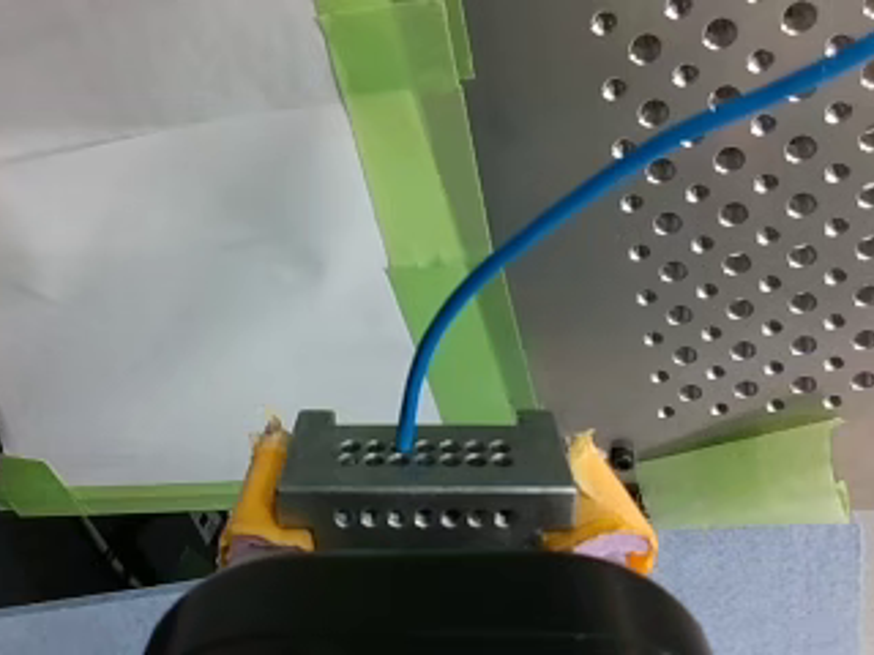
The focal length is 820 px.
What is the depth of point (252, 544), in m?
0.114
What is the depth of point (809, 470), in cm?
32.1
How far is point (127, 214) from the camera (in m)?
0.328
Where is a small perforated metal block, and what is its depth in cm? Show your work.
Pixel: (482, 489)
Edges: (282, 480), (572, 480)
Apparent size = 572 - 282 = 290 px
Real size ≈ 4.0 cm
Depth = focal length * real size / apparent size = 820 * 4.0 / 290 = 11.3 cm
